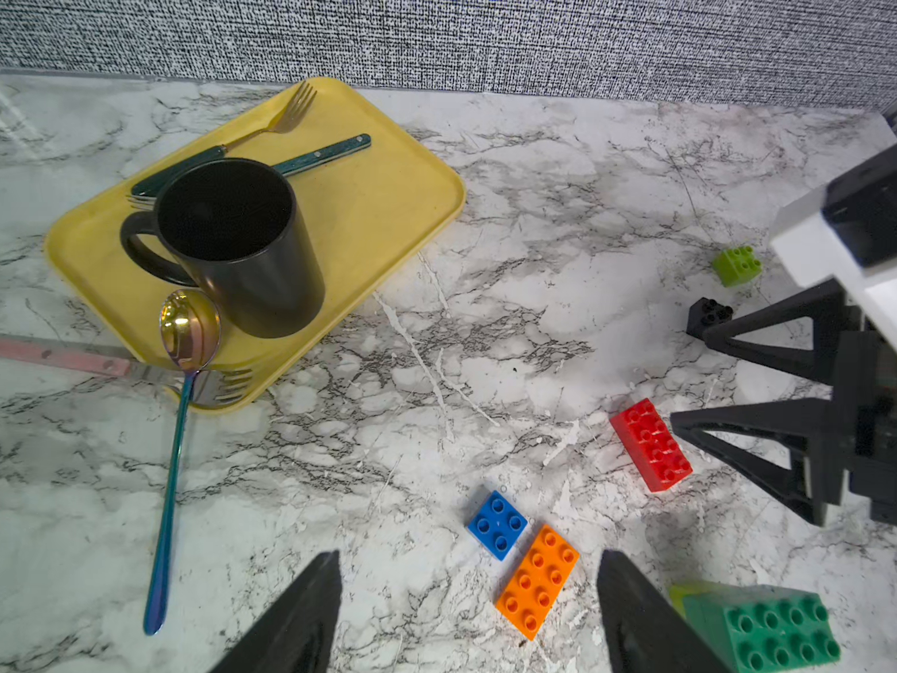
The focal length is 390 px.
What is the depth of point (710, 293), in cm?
39.1
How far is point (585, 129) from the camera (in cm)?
45.1
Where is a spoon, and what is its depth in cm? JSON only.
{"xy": [189, 328], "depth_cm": 26.7}
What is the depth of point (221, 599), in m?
0.244
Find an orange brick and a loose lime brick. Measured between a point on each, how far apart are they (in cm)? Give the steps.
Orange brick: pixel (539, 578), depth ≈ 26.6 cm
Loose lime brick: pixel (737, 265), depth ≈ 38.6 cm
Offset in the image plane ≈ 31.7 cm
Depth offset = 38.6 - 26.6 = 12.0 cm
Straight-line distance = √(offset in the image plane² + depth offset²) = √(31.7² + 12.0²) = 33.9 cm
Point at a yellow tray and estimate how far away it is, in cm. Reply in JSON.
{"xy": [378, 208], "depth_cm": 36.3}
